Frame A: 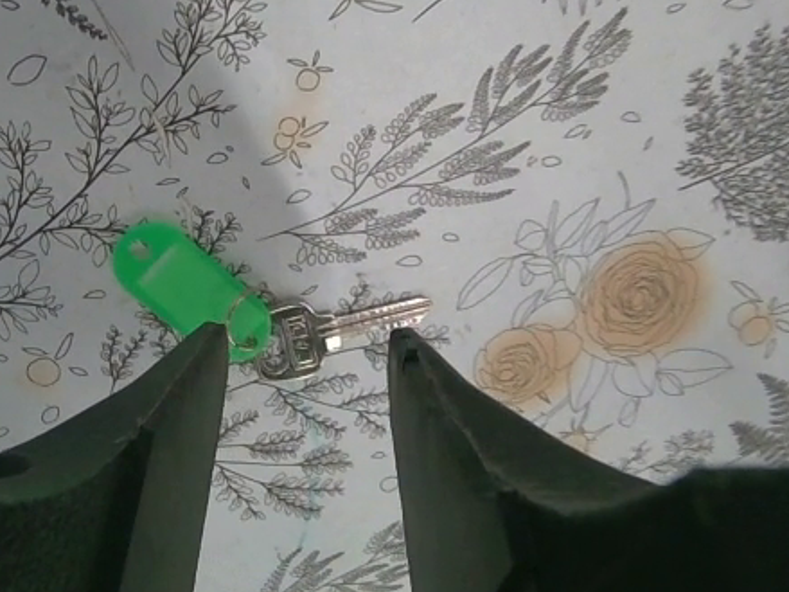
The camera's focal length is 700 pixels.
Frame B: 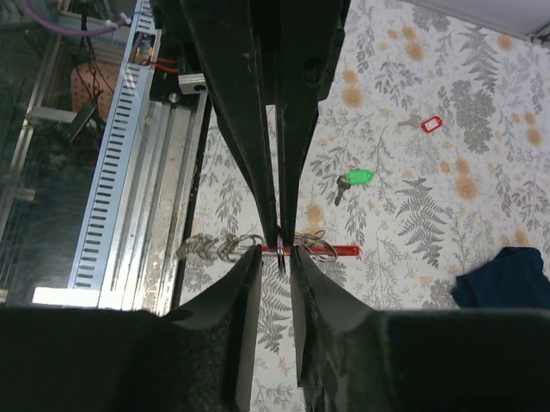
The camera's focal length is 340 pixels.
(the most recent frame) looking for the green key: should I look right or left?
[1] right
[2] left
1
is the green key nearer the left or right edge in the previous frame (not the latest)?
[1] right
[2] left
2
